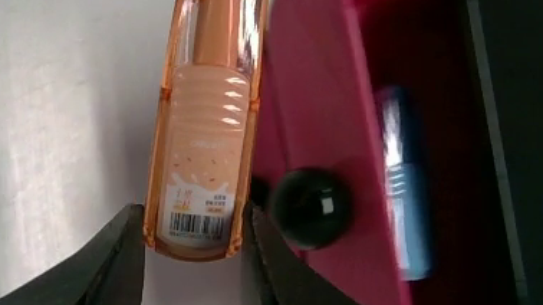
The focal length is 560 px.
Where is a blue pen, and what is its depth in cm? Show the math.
Pixel: (405, 193)
Endpoints: (396, 86), (414, 281)
Span in pixels = sqrt((414 - 396)^2 + (281 - 86)^2) = 196 px
Real span ≈ 8.4 cm
Distance = focal length * real span / span in pixels = 560 * 8.4 / 196 = 24.0 cm
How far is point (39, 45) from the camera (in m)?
0.32
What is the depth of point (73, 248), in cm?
31.3
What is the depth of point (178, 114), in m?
0.14
